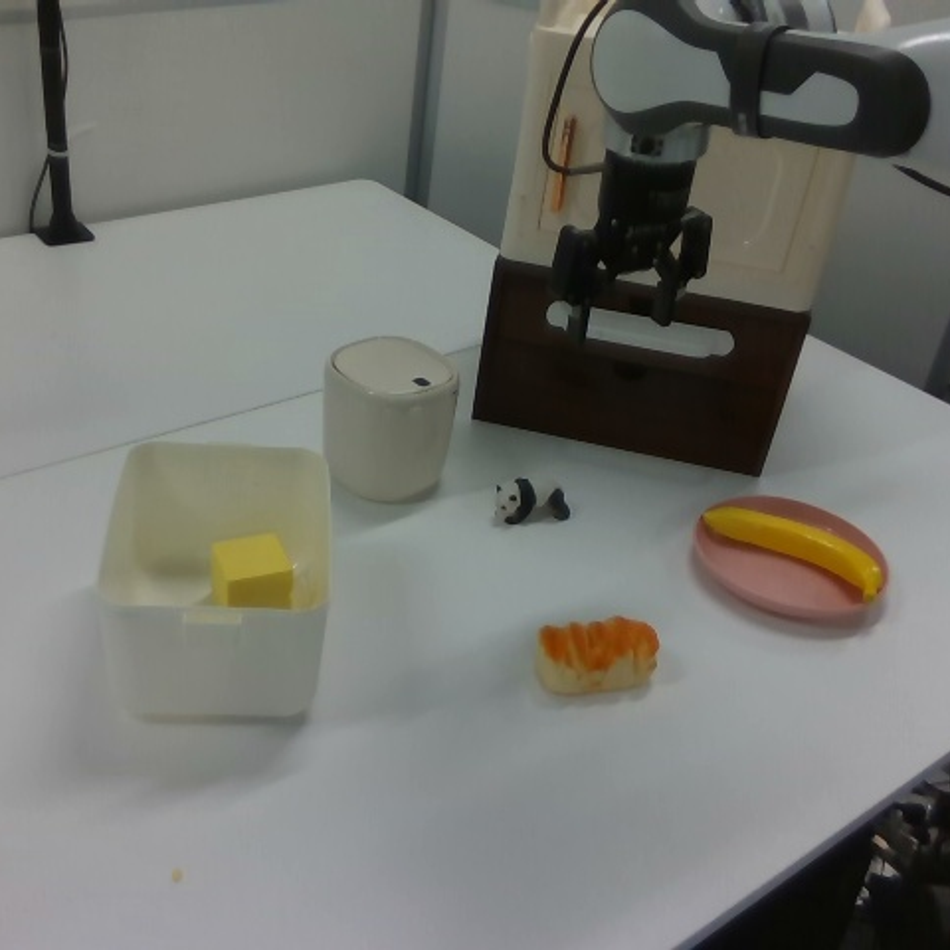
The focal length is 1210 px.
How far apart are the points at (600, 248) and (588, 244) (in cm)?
3.4
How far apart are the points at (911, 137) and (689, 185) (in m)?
0.310
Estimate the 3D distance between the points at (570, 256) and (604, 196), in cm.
5.6
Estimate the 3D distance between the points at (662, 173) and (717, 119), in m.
0.196
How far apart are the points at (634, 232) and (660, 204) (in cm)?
4.2
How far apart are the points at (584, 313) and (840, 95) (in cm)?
36.9
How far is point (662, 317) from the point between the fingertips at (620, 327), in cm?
4.3
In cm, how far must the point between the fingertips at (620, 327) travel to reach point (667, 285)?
5.6
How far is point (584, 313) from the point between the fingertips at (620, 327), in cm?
5.6
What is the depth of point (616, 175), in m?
0.989
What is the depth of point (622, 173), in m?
0.983
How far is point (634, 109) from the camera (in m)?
0.825
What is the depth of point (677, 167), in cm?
98.6
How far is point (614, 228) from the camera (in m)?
1.013
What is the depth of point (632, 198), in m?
0.988
